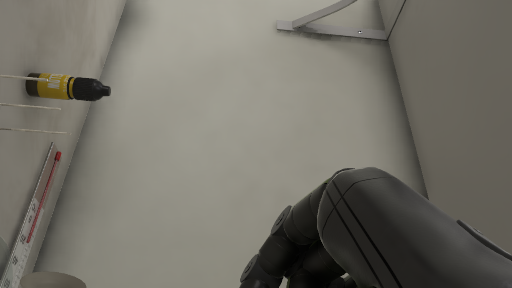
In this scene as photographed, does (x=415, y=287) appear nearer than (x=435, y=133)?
Yes

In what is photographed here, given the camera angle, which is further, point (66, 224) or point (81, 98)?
point (66, 224)

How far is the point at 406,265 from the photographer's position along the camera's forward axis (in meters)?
0.089

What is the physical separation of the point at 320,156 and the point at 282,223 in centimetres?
36.7

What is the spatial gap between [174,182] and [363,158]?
246 mm

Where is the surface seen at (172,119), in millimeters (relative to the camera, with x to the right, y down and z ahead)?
(-111, -33, 544)

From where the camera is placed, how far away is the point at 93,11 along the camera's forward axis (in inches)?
20.58

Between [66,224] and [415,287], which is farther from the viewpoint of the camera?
[66,224]

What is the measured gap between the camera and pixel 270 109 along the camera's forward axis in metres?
0.572

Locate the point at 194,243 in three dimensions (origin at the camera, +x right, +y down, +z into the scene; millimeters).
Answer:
(-67, 109, 447)

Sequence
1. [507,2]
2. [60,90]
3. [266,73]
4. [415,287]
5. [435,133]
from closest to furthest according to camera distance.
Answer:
[415,287] < [60,90] < [507,2] < [435,133] < [266,73]

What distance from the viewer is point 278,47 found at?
2.133 ft

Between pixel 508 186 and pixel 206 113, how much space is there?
1.177 feet

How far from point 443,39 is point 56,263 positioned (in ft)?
1.671

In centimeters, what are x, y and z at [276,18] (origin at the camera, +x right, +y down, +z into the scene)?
(3.5, -21.3, 69.3)

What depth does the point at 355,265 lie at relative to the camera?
0.106 m

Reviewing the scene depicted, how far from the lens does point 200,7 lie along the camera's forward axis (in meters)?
0.689

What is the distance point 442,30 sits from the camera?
0.506m

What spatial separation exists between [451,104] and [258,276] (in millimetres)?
387

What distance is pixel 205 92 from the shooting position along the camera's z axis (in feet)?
1.896

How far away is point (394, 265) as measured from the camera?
0.092 metres

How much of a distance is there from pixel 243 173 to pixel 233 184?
0.020m

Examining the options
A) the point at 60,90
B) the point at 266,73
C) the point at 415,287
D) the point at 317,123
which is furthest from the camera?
the point at 266,73
